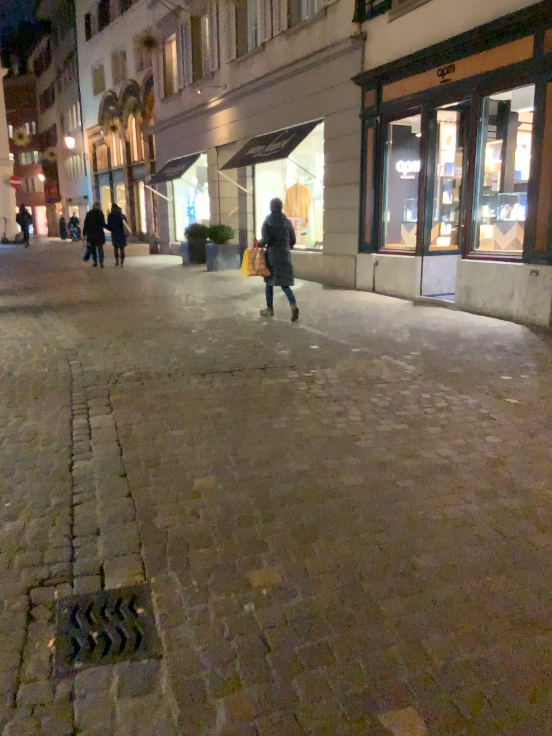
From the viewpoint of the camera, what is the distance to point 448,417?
3.94 metres

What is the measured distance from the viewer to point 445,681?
173 cm

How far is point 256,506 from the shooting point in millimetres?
2775

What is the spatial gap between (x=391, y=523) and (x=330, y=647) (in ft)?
2.72

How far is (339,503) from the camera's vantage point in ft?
9.17

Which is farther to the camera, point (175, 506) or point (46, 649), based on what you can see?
point (175, 506)

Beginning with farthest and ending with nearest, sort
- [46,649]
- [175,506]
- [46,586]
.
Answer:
[175,506], [46,586], [46,649]

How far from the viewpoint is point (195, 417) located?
392cm

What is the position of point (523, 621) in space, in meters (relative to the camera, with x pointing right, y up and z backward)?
(0.81, -0.85, -2.00)

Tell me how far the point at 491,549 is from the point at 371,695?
0.96 m

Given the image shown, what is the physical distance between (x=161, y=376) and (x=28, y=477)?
1.82 m

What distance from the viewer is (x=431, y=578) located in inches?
87.6

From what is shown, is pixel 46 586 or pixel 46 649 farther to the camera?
pixel 46 586

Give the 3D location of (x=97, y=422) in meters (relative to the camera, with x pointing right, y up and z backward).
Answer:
(-1.11, -0.39, -3.85)

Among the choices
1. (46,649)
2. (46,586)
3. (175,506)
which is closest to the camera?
(46,649)

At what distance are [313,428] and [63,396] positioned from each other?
1873 mm

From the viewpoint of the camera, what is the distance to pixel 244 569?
230 cm

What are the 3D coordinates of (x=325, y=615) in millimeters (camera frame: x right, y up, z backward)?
(165, -841, -2023)

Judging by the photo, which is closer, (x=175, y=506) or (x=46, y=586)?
(x=46, y=586)

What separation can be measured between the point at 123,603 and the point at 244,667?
577 millimetres

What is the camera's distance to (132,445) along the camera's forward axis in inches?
137

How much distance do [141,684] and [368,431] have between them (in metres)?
2.19

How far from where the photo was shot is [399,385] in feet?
15.0
